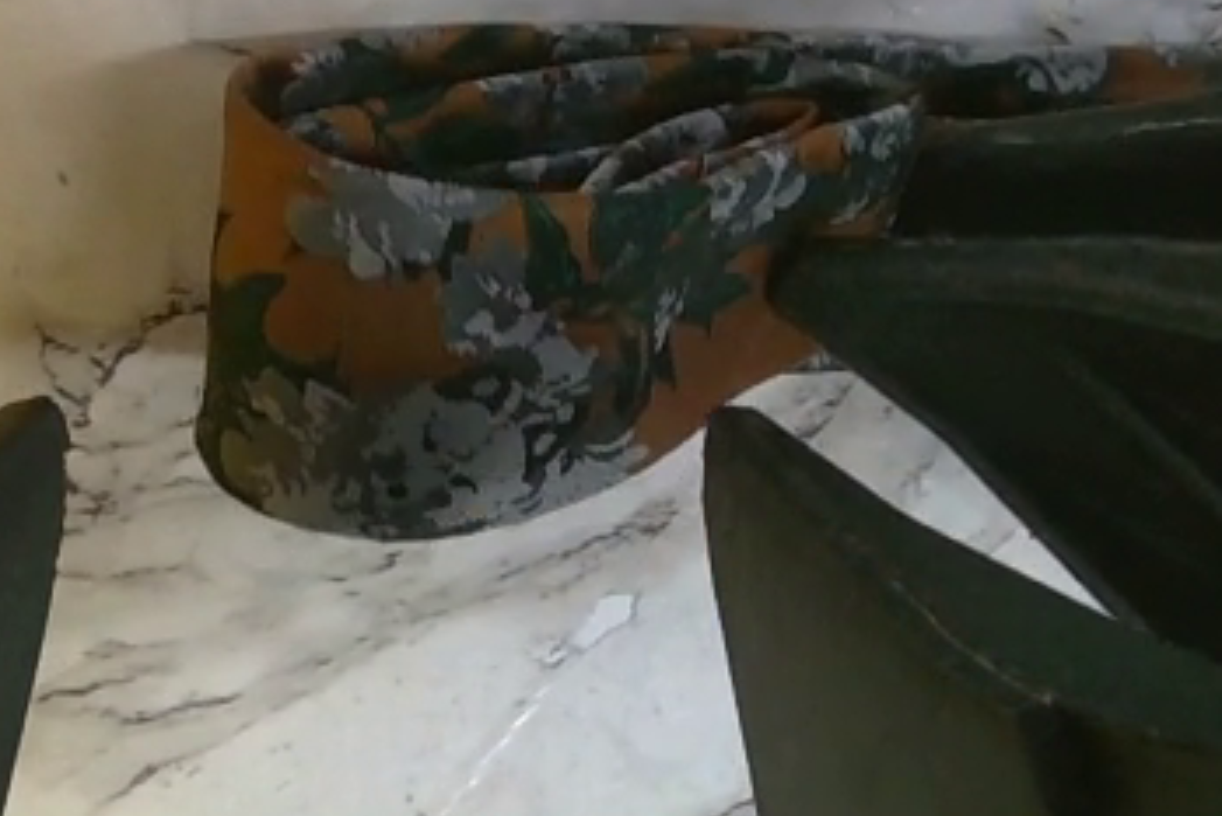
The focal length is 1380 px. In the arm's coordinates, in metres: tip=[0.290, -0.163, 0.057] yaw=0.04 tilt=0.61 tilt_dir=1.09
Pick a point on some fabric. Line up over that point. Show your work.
Fabric: at (495, 236)
Going straight down, the gripper lands at: (380, 436)
Error right in the image ≈ 0.010 m
Error up in the image ≈ 0.024 m
Image right, in the arm's axes = (cos(yaw), sin(yaw)) = (cos(0.04), sin(0.04)) = (0.999, 0.040)
Image up, in the arm's axes = (-sin(yaw), cos(yaw)) = (-0.040, 0.999)
Move = error right * image right + error up * image up = 0.010 * (0.999, 0.040) + 0.024 * (-0.040, 0.999) = (0.009, 0.024) m
Target = tip + move = (0.290, -0.163) + (0.009, 0.024) = (0.299, -0.139) m
Distance to move = sqrt(0.009^2 + 0.024^2) = 0.026 m
Lined up before the move (within 0.02 m)? 0.026 >= 0.02, so no
